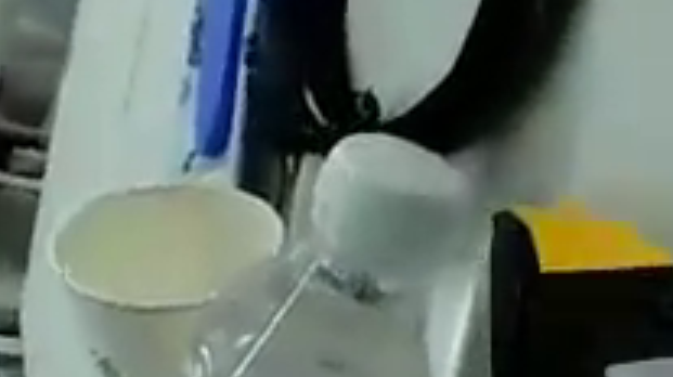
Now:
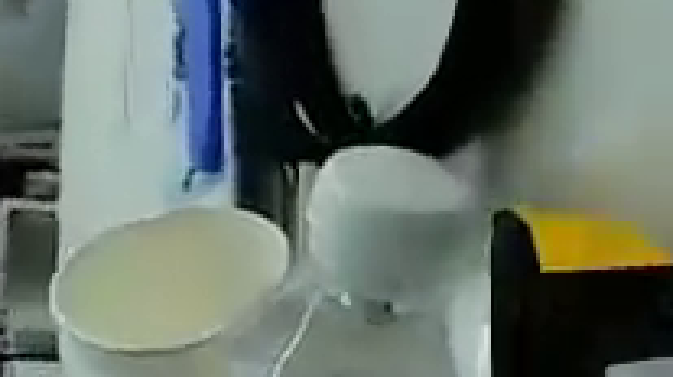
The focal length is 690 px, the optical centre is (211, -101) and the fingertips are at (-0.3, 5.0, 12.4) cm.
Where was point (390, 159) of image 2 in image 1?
[397, 149]
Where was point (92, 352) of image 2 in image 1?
[81, 305]
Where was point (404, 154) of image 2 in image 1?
[411, 146]
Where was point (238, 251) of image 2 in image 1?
[234, 227]
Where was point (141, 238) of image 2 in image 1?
[140, 204]
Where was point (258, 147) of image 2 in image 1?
[264, 135]
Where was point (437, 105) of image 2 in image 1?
[445, 106]
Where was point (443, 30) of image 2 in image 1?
[459, 38]
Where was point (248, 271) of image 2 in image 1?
[242, 245]
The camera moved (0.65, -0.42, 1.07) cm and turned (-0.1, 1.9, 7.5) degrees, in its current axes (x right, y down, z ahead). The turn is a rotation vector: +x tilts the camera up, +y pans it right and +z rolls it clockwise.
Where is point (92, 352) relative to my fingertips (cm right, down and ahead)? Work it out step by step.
Match in image 1: (81, 305)
Lens distortion: too large to triangulate
Depth ≈ 15.3 cm
Right of the camera ≈ -3.2 cm
Down from the camera ≈ 12.0 cm
Offset = (right, down, depth) - fingertips = (-3.2, 12.0, 15.3) - (-0.3, 5.0, 12.4) = (-2.9, 7.0, 2.9) cm
Between the fingers? no
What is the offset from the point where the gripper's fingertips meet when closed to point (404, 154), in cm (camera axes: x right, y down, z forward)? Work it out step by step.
Match in image 1: (411, 146)
Lens distortion: noticeable, but triangulation still works here
With the camera's turn undone = (411, 146) rotated by (0.1, -1.9, -7.5) degrees = (416, 116)
Disparity in y = 116 - 154 = -38 px
Pixels from centre = 116 - (-101) = 217 px
Depth = (focal length · move down - pixels from centre · move ahead) / disparity = (690 · (-0.42) - 217 · 1.07) / (-38) = (-289.8 - 232.19) / (-38) = -521.99 / (-38) = 13.7 cm
Right of the camera ≈ 4.2 cm
Down from the camera ≈ 5.5 cm
Offset = (right, down, depth) - fingertips = (4.2, 5.5, 13.7) - (-0.3, 5.0, 12.4) = (4.5, 0.5, 1.3) cm
Between the fingers? maybe
